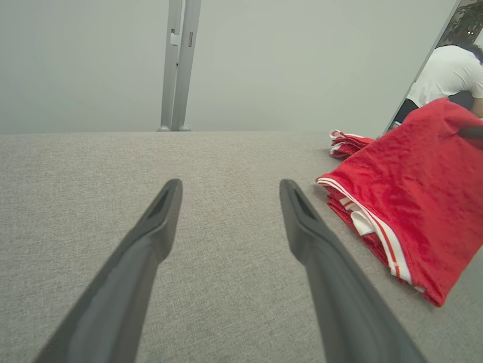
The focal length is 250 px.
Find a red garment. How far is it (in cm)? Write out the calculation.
Pixel: (426, 188)
Opposite edges: (372, 250), (479, 119)
Span in the image = √((479 − 372)² + (250 − 119)²) = 169 px
Actual span ≈ 19.9 cm
Distance from the camera = focal length × actual span / span in the image = 250 × 19.9 / 169 = 29.4 cm
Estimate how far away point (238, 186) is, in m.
0.32
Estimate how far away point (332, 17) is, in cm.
76.2
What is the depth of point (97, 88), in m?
0.61
